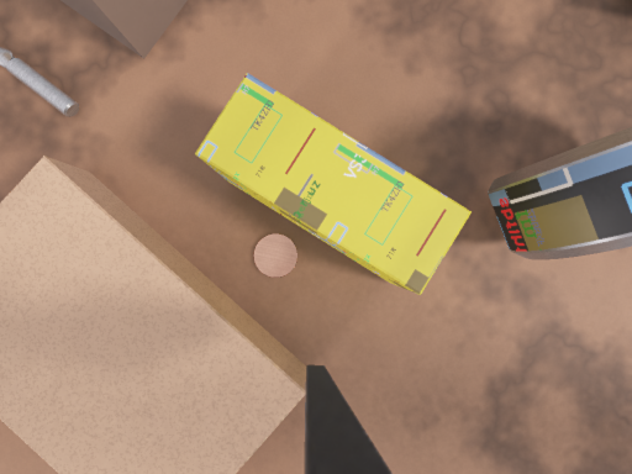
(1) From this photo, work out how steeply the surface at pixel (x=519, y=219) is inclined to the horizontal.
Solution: About 83°.
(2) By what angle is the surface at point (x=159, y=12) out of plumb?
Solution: About 0°.
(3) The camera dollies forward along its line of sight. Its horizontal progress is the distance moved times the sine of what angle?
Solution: About 2°.
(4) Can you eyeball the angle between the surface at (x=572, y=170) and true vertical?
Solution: About 41°.
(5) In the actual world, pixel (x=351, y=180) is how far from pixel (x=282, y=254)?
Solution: About 3 inches.
